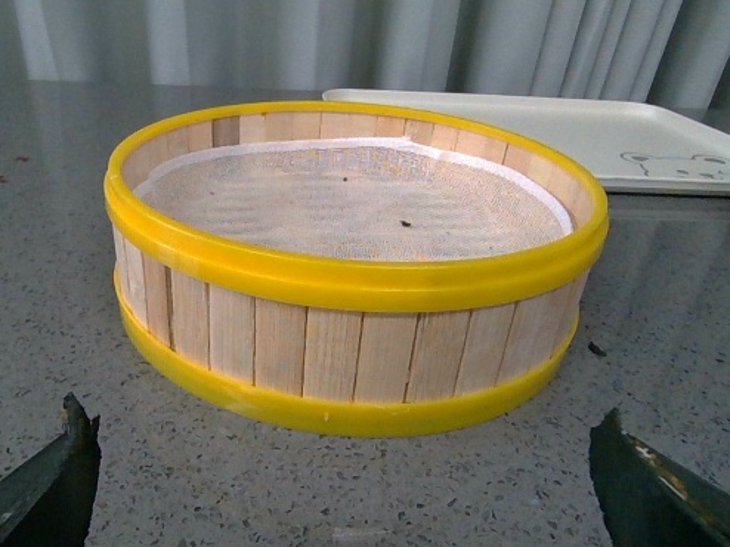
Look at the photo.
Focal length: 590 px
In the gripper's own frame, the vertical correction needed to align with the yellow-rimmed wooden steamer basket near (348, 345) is 3.3 centimeters down.
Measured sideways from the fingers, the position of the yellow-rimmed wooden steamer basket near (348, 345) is 1.1 centimeters right.
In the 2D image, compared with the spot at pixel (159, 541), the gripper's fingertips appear higher.
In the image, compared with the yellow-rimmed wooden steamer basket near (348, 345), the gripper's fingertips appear lower.
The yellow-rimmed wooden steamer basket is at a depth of 19.0 centimeters.
